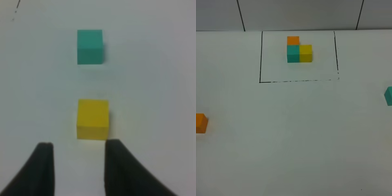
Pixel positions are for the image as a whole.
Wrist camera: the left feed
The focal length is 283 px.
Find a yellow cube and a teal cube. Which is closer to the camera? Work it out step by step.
Yellow cube: pixel (93, 119), depth ≈ 34.2 cm
Teal cube: pixel (89, 47), depth ≈ 41.2 cm
Comparison: 34.2 < 41.2
Closer to the camera: yellow cube
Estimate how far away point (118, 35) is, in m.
0.472
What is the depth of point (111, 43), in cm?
46.0
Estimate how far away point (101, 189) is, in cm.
31.9
